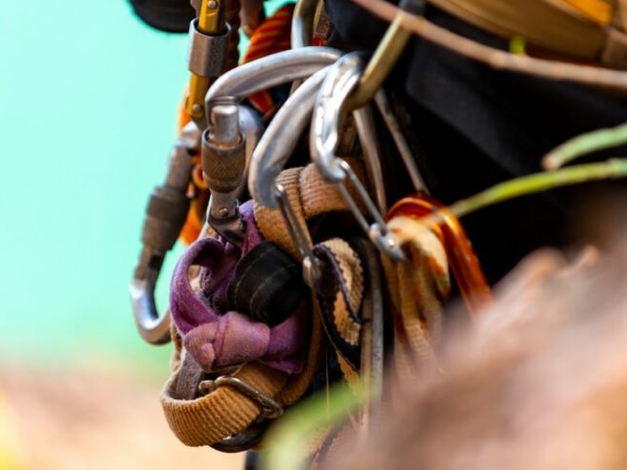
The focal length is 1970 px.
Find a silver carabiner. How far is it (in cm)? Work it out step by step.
Pixel: (161, 236)
Endpoints: (142, 337), (187, 125)
Size in the image = sqrt((187 - 142)**2 + (337 - 125)**2) = 217 px
True size ~ 9.5 cm
Distance = focal length * true size / size in the image = 1970 * 9.5 / 217 = 86.2 cm
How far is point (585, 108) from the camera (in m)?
0.615
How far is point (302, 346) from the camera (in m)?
0.708
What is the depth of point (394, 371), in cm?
65.9
